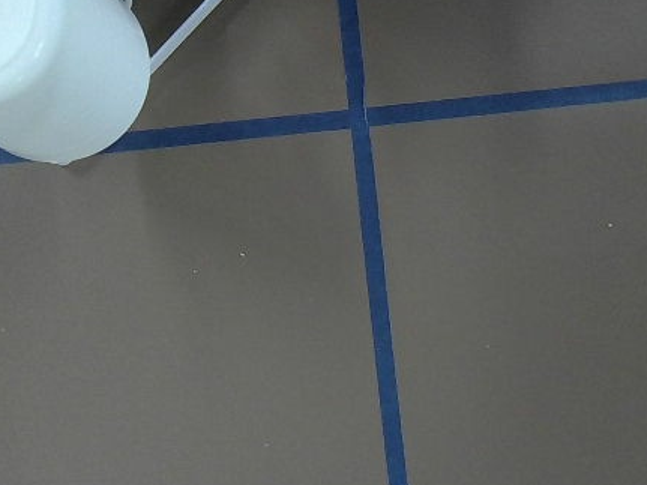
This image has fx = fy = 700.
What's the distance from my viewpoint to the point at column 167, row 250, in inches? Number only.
14.1
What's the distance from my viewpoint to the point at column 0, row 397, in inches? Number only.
14.0
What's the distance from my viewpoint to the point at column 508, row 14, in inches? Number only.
14.3
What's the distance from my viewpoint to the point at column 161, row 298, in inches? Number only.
14.1
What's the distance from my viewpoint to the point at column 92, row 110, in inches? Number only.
9.5
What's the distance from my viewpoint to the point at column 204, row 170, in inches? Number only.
14.1
